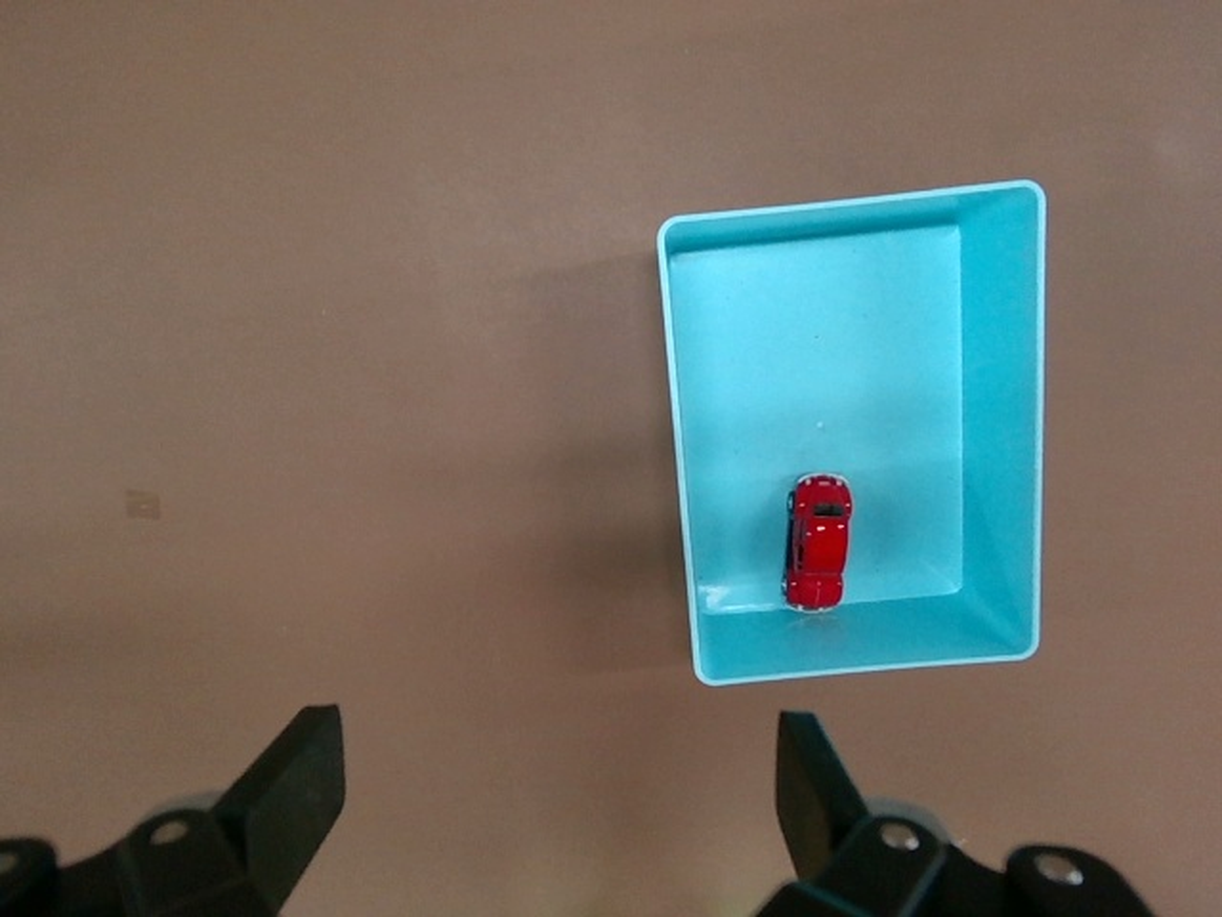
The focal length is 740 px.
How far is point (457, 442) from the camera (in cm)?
59.9
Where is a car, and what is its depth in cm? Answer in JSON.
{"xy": [821, 497], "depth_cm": 57.0}
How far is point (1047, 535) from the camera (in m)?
0.599
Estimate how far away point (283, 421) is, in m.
0.600
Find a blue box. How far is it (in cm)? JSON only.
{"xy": [854, 339], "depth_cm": 57.4}
